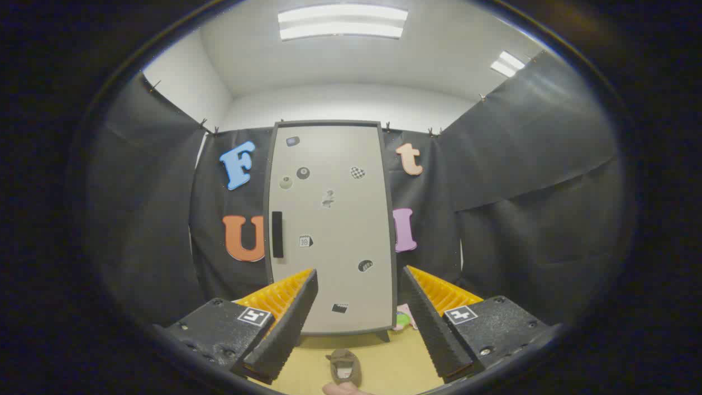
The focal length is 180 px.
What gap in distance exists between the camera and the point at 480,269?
0.763 metres

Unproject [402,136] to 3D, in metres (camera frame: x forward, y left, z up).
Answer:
(1.231, -0.371, 0.511)

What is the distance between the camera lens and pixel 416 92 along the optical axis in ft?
6.194

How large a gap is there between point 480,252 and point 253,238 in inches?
50.19

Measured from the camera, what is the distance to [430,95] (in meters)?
1.892

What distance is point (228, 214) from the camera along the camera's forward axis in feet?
3.037

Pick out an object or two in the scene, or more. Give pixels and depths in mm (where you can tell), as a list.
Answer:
- shoe (345,367)
- dark vertical handle (278,234): 457 mm
- black cloth wall (528,208)
- floor (393,367)
- cabinet (330,230): 484 mm

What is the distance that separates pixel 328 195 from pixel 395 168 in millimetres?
769

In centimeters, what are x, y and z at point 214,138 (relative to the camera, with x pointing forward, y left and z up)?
(108.4, 109.2, 55.4)

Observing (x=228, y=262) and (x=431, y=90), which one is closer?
(x=228, y=262)

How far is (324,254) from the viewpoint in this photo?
18.39 inches

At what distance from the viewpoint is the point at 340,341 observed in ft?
1.525

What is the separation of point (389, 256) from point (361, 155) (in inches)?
13.77

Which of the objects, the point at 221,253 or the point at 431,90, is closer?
the point at 221,253

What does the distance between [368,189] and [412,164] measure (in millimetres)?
783

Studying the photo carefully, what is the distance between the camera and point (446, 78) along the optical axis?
5.348ft

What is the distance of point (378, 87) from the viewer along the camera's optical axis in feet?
6.165

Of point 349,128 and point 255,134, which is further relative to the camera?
point 255,134
